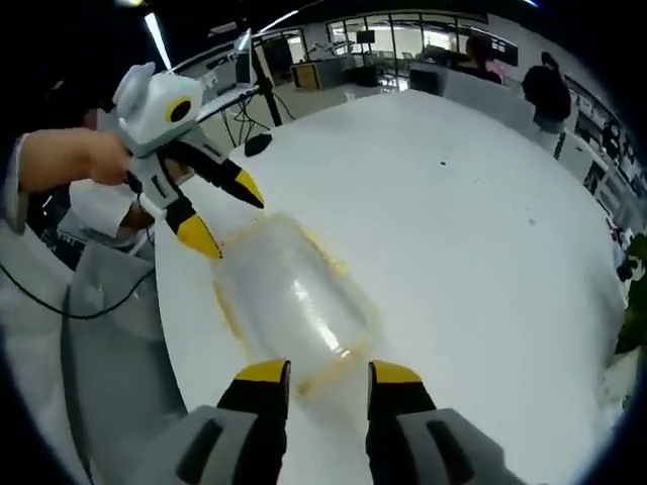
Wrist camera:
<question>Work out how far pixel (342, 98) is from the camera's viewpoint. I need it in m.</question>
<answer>2.932</answer>
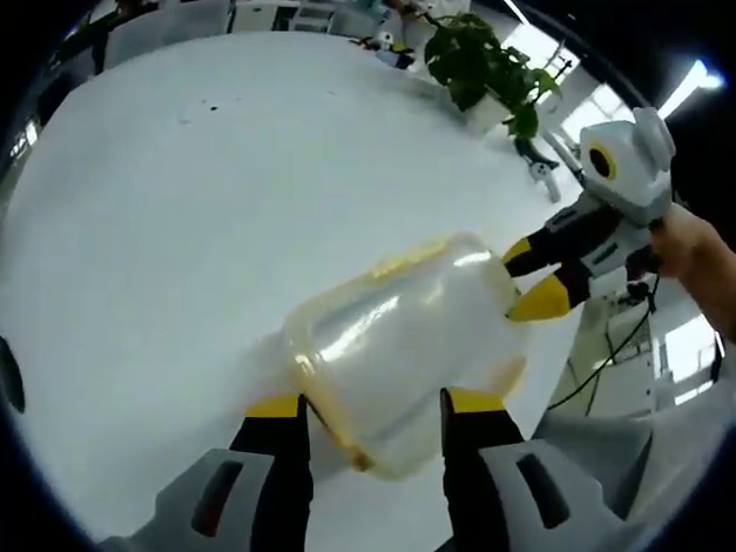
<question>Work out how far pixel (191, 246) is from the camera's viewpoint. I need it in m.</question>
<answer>0.172</answer>
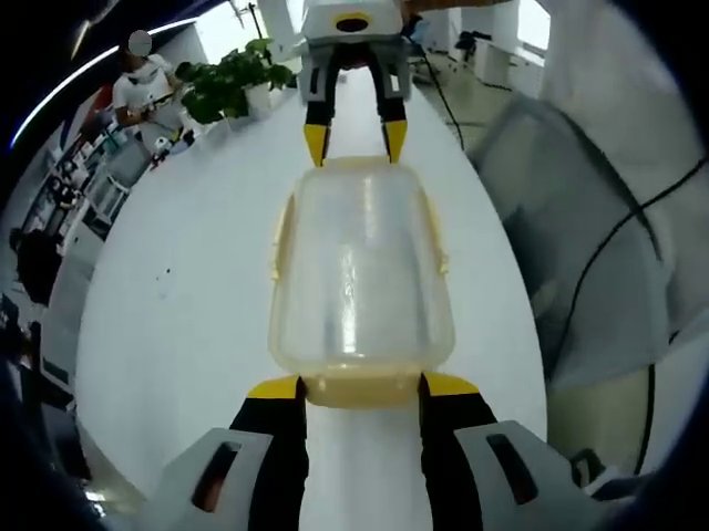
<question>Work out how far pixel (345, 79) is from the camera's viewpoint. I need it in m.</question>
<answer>0.675</answer>
